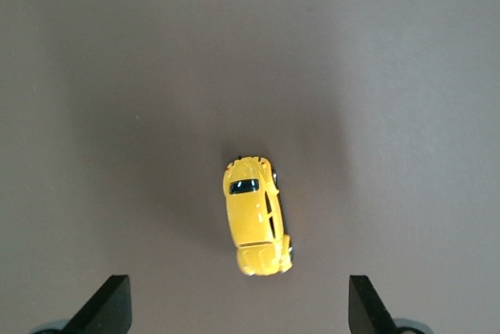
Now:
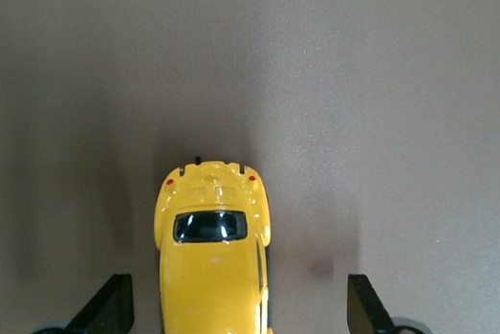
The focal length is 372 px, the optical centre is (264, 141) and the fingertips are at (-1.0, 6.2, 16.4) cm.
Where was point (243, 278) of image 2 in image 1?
[259, 207]
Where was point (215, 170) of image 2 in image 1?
[247, 161]
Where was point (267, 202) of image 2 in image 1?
[271, 174]
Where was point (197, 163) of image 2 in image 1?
[239, 159]
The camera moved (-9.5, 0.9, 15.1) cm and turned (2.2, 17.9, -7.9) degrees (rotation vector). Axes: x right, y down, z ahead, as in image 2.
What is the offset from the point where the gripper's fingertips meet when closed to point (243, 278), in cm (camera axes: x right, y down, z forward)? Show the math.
Match in image 1: (259, 207)
Lens distortion: small
Without the rotation = (259, 207) rotated by (-2.2, -17.9, 7.9) degrees = (127, 216)
Disparity in x = 127 - 243 = -116 px
Pixels from centre = 127 - 264 = -137 px
Depth = (focal length * move right - pixels from centre * move ahead) / disparity = (372 * (-9.5) - (-137) * 15.1) / (-116) = (-3534 - (-2068.7)) / (-116) = -1465.3 / (-116) = 12.6 cm
Right of the camera = (x - centre x) * depth / focal length = (243 - 264) * 12.6 / 372 = -0.7 cm
Down from the camera = (y - centre y) * depth / focal length = (278 - 141) * 12.6 / 372 = 4.6 cm
From the fingertips = (right, down, depth) - fingertips = (-0.7, 4.6, 12.6) - (-1.0, 6.2, 16.4) = (0.3, -1.6, -3.8) cm
Between the fingers? no
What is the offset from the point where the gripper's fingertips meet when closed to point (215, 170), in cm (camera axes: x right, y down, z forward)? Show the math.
Match in image 1: (247, 161)
Lens distortion: small
Without the rotation = (247, 161) rotated by (-2.2, -17.9, 7.9) degrees = (121, 166)
Disparity in x = 121 - 215 = -94 px
Pixels from centre = 121 - 264 = -143 px
Depth = (focal length * move right - pixels from centre * move ahead) / disparity = (372 * (-9.5) - (-143) * 15.1) / (-94) = (-3534 - (-2159.3)) / (-94) = -1374.7 / (-94) = 14.6 cm
Right of the camera = (x - centre x) * depth / focal length = (215 - 264) * 14.6 / 372 = -1.9 cm
Down from the camera = (y - centre y) * depth / focal length = (170 - 141) * 14.6 / 372 = 1.1 cm
From the fingertips = (right, down, depth) - fingertips = (-1.9, 1.1, 14.6) - (-1.0, 6.2, 16.4) = (-0.9, -5.1, -1.8) cm
Between the fingers? no
